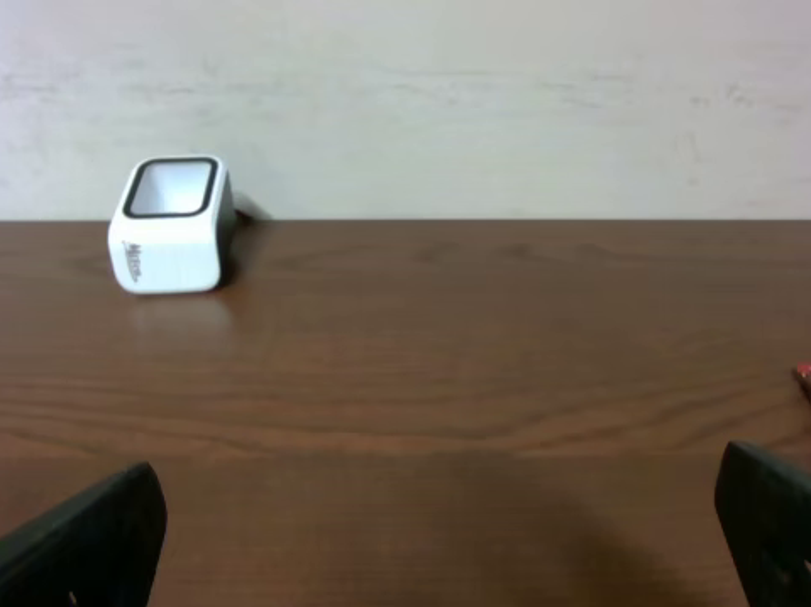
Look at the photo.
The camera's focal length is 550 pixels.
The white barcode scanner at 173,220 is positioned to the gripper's left.
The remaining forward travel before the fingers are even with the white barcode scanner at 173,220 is fifteen inches.
